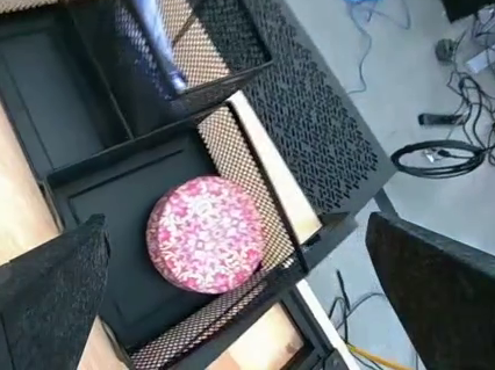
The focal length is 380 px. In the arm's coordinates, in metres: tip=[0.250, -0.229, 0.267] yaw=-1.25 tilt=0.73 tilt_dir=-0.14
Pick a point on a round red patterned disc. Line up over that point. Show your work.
Round red patterned disc: pixel (203, 236)
Spot straight below the gripper: (161, 245)
Gap right in the image ≈ 0.023 m
Gap up in the image ≈ 0.005 m
Image right, in the arm's axes = (cos(yaw), sin(yaw)) = (cos(-1.25), sin(-1.25)) = (0.315, -0.949)
Image up, in the arm's axes = (-sin(yaw), cos(yaw)) = (0.949, 0.315)
Move = gap right * image right + gap up * image up = 0.023 * (0.315, -0.949) + 0.005 * (0.949, 0.315) = (0.012, -0.020) m
New position = tip + move = (0.250, -0.229) + (0.012, -0.020) = (0.262, -0.249) m
Length of the move = sqrt(0.012^2 + (-0.020)^2) = 0.023 m
Lined up to begin with (within 0.02 m)? 0.023 >= 0.02, so no
